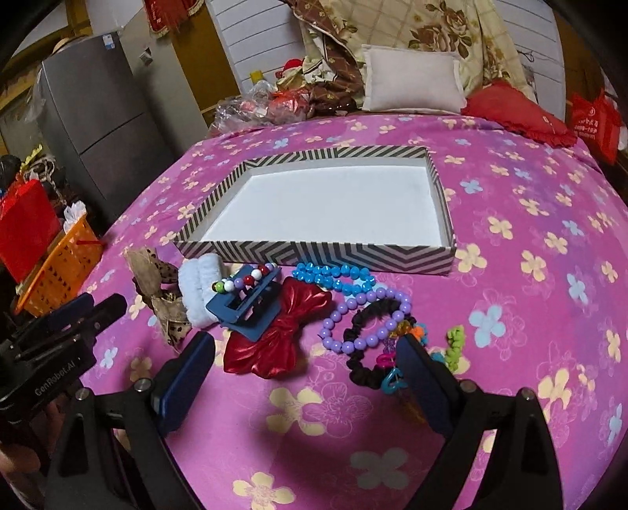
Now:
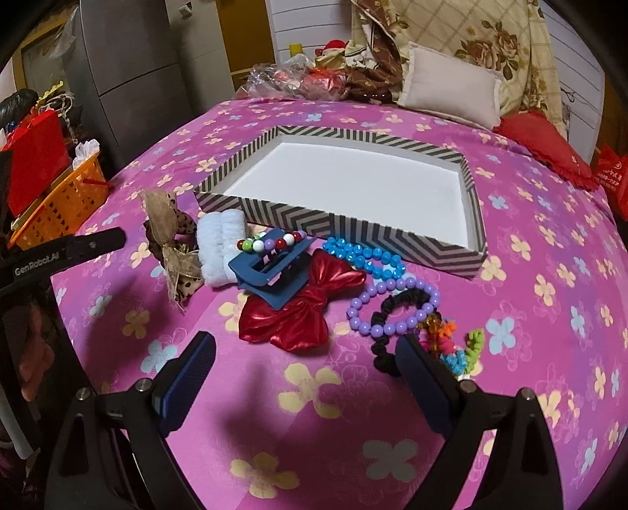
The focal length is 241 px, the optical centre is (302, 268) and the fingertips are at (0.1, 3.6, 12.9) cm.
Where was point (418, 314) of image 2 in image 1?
[388, 323]
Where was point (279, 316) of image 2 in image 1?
[257, 346]
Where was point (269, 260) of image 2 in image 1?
[246, 295]
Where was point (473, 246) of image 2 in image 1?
[444, 241]
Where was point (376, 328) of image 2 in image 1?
[347, 344]
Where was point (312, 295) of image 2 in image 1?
[282, 323]
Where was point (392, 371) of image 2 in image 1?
[370, 383]
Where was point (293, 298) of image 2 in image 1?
[268, 328]
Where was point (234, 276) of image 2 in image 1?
[214, 316]
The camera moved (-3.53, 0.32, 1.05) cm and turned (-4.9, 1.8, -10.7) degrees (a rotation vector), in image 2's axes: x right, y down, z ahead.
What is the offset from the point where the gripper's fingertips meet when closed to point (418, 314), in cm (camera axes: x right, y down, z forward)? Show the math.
Same point in image 1: (388, 323)
Lens distortion: too large to triangulate
Depth by eye ≈ 16.1 cm
Right of the camera ≈ 8.6 cm
Down from the camera ≈ 3.4 cm
Offset = (right, down, depth) - fingertips = (8.6, 3.4, 16.1) - (0.1, 3.6, 12.9) = (8.5, -0.2, 3.2) cm
Would the fingertips close on that exact spot? no
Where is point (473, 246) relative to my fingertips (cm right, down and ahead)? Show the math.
Same point in image 1: (444, 241)
Lens distortion: too large to triangulate
Depth by eye ≈ 19.7 cm
Right of the camera ≈ 17.2 cm
Down from the camera ≈ -2.2 cm
Offset = (right, down, depth) - fingertips = (17.2, -2.2, 19.7) - (0.1, 3.6, 12.9) = (17.1, -5.8, 6.8) cm
Would the fingertips close on that exact spot? no
